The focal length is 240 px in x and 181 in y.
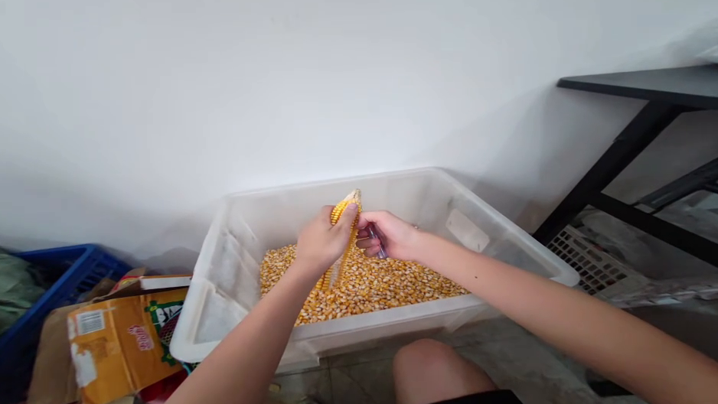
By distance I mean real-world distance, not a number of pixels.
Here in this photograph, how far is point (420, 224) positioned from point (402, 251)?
40.7 centimetres

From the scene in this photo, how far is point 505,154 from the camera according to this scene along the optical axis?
722 millimetres

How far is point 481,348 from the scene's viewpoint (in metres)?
0.709

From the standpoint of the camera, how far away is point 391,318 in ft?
0.902

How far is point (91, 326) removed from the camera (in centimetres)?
38.5

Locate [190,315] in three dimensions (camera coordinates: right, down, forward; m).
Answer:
(-0.205, 0.184, 0.275)

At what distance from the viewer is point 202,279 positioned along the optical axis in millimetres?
318

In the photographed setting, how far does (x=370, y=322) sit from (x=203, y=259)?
0.271m

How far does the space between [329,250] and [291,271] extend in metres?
0.055

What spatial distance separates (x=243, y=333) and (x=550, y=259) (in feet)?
1.306

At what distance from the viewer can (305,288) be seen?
26.3 centimetres

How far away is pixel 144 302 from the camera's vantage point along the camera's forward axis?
482 millimetres

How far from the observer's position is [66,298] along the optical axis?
1.590 ft

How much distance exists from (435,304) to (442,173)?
1.181 ft

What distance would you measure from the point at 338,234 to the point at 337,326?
137mm

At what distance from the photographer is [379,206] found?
0.640m

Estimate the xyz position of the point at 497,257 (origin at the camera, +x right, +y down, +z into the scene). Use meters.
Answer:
(0.237, 0.128, 0.439)

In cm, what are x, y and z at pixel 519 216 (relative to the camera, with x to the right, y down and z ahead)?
(55.4, 6.6, 89.0)
